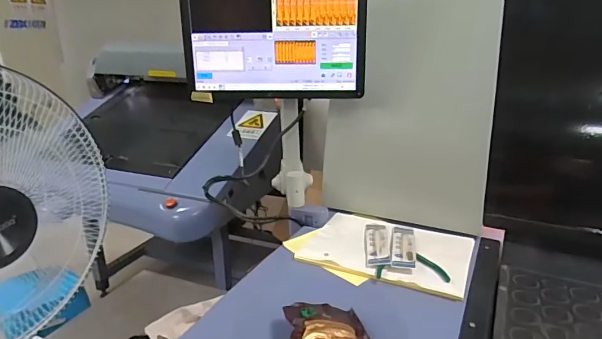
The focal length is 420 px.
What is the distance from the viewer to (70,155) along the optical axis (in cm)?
79.2

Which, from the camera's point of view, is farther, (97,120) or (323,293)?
(97,120)

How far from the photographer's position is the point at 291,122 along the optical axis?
0.93 meters

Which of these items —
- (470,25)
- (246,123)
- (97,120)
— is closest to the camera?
(470,25)

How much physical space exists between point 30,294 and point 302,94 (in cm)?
63.2

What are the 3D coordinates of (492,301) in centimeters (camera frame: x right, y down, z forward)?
(31.1, 21.5, 67.4)

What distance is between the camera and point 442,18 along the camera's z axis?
0.88 m

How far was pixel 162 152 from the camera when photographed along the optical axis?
1.83 meters

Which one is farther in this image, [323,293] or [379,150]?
[379,150]

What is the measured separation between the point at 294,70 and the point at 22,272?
2.037ft

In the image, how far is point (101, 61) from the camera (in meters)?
2.04

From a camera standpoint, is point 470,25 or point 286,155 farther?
point 286,155

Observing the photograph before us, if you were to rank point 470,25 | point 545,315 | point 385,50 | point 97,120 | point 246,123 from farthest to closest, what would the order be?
point 97,120, point 246,123, point 385,50, point 470,25, point 545,315

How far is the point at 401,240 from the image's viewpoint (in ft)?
2.75

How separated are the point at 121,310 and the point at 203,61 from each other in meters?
0.64

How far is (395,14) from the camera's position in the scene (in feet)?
3.02

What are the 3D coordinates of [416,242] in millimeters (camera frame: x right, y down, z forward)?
(233, 147, 845)

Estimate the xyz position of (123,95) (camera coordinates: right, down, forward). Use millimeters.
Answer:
(-925, -384, 2218)

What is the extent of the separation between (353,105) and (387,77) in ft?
0.32

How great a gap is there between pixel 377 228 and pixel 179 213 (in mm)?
814

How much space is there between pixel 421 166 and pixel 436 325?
0.41 m

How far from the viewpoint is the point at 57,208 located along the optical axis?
775mm

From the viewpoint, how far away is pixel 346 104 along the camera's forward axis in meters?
0.98
